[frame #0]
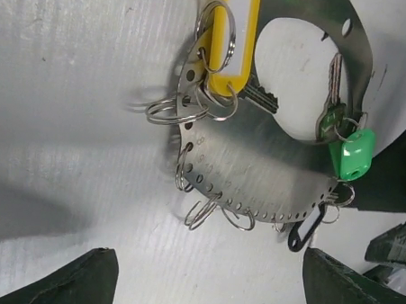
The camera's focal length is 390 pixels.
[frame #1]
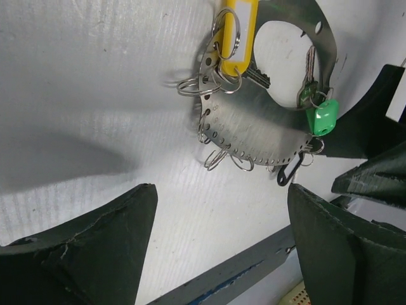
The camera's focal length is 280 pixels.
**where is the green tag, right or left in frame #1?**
Right

